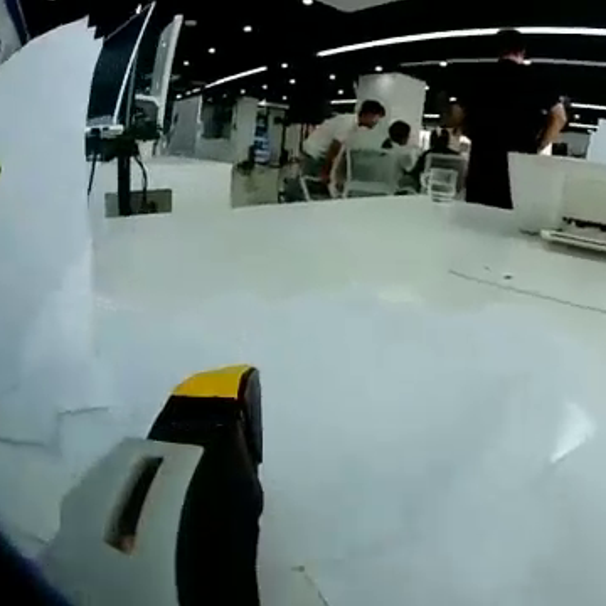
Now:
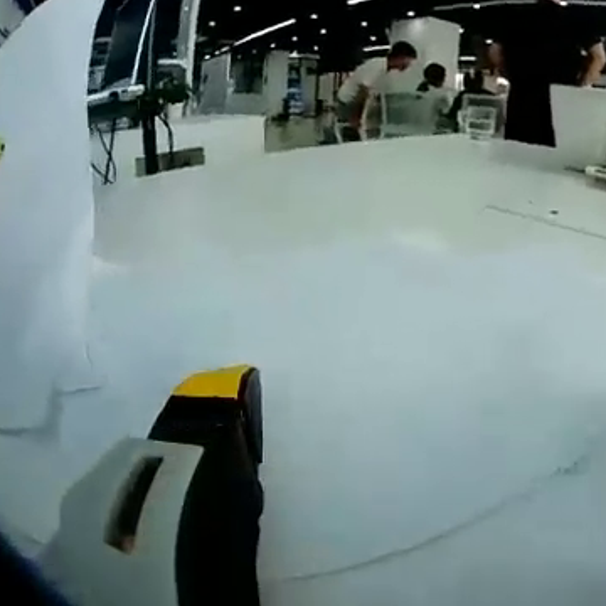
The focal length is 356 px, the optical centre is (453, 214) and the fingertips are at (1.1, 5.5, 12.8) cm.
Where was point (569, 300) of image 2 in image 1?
[521, 356]
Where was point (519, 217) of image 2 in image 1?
[475, 282]
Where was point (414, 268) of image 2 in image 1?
[385, 325]
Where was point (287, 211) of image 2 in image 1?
[263, 266]
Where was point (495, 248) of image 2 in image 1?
[455, 310]
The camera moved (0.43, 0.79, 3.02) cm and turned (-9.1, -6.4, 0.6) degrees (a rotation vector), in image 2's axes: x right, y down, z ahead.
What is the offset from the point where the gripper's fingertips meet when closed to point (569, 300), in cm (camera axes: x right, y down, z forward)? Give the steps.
Match in image 1: (521, 356)
Lens distortion: small
Without the rotation = (521, 356) rotated by (9.1, 6.4, -0.6) degrees = (560, 296)
Parallax in x = 560 − 569 = -9 px, too small to triangulate
Depth by eye ≈ 18.9 cm
Right of the camera ≈ 6.6 cm
Down from the camera ≈ 4.9 cm
From the fingertips = (right, down, depth) − fingertips = (6.6, 4.9, 18.9) − (1.1, 5.5, 12.8) = (5.5, -0.6, 6.1) cm
Is that point where the fingertips would close? no
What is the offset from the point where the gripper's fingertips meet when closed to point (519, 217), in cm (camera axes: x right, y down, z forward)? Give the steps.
Match in image 1: (475, 282)
Lens distortion: small
Without the rotation = (475, 282) rotated by (9.1, 6.4, -0.6) degrees = (515, 225)
Parallax in y = 225 − 217 = 8 px, too small to triangulate
Depth by eye ≈ 33.1 cm
Right of the camera = (x − centre x) × depth / focal length = (519 − 453) × 33.1 / 356 = 6.1 cm
Down from the camera = (y − centre y) × depth / focal length = (217 − 214) × 33.1 / 356 = 0.3 cm
From the fingertips = (right, down, depth) − fingertips = (6.1, 0.3, 33.1) − (1.1, 5.5, 12.8) = (5.0, -5.2, 20.3) cm
Is that point where the fingertips would close? no
